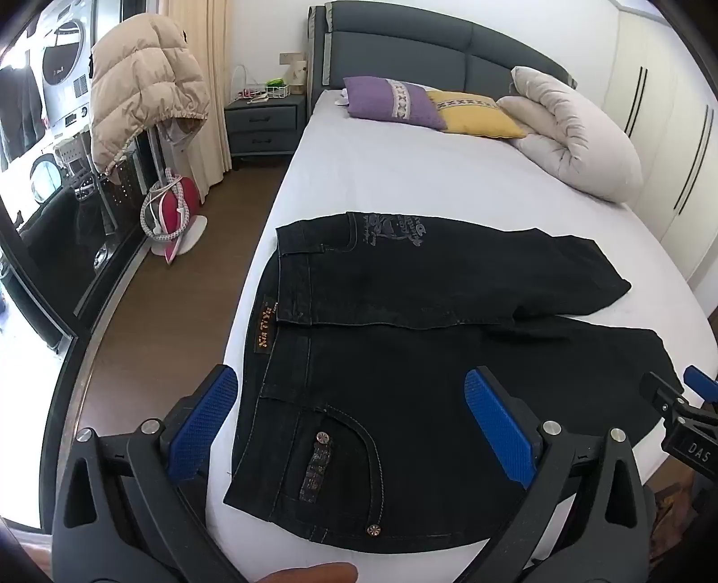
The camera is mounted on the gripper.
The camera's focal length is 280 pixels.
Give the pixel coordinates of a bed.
(404, 180)
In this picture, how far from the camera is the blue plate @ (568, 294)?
blue plate not found
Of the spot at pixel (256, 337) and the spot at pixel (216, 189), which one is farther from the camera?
the spot at pixel (216, 189)
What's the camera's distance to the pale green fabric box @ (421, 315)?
not found
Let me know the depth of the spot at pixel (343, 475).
18.9 cm
